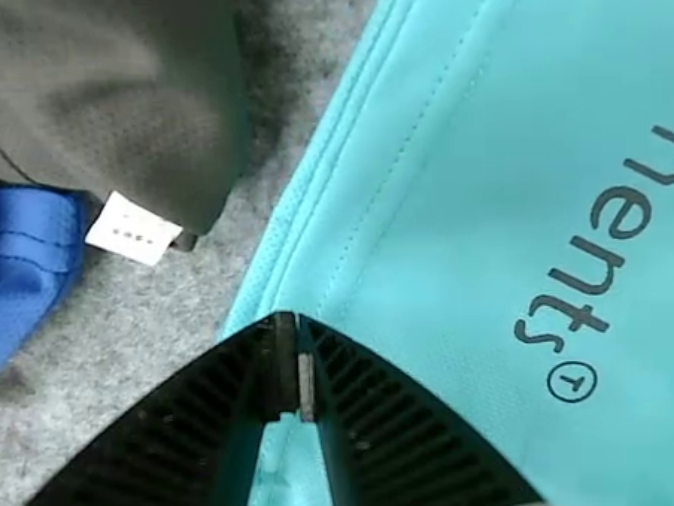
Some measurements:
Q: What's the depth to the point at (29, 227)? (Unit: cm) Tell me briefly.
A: About 14.4 cm.
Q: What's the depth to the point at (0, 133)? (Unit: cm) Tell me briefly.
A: About 12.3 cm.
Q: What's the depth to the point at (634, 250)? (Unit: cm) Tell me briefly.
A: About 14.9 cm.
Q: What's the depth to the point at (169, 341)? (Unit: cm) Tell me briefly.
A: About 17.1 cm.
